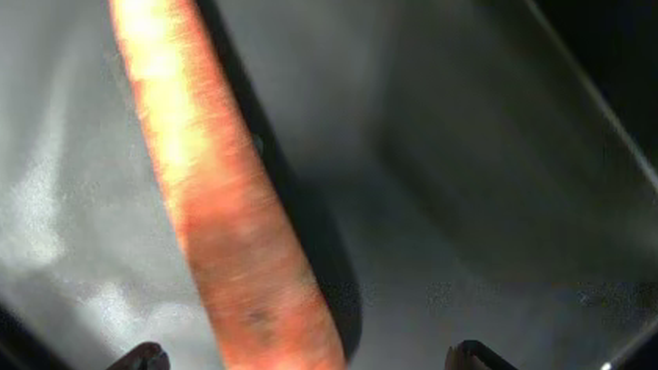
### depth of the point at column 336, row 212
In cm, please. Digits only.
13.8

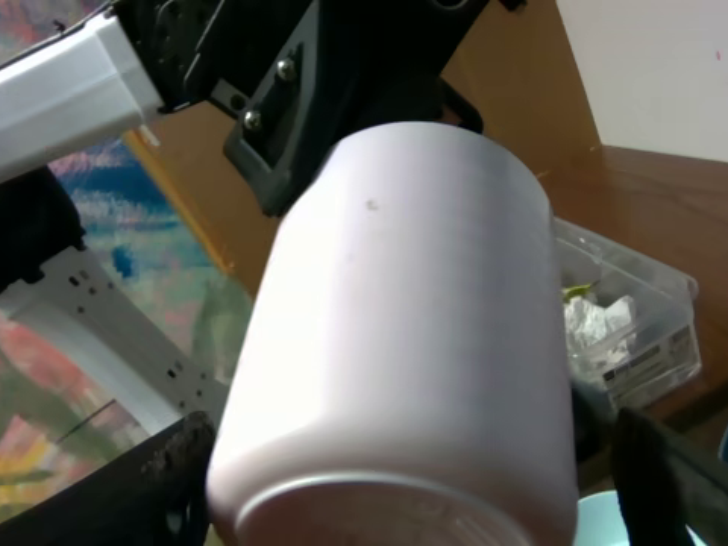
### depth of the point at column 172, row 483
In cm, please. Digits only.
8.4

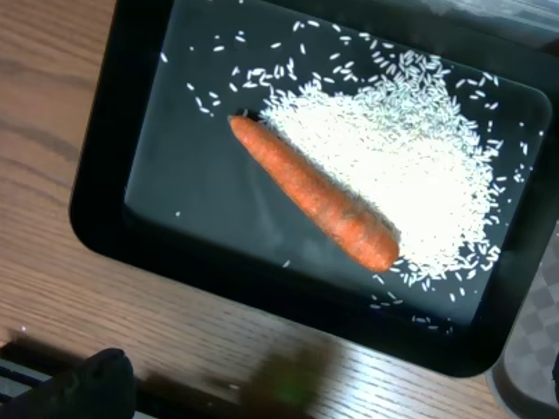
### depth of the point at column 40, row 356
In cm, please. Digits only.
35.3

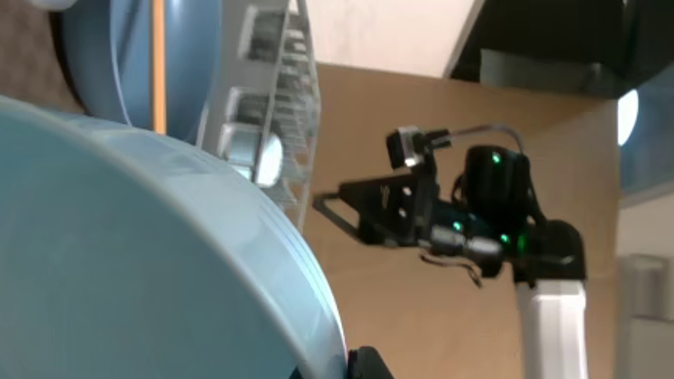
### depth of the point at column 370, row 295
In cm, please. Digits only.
108.1

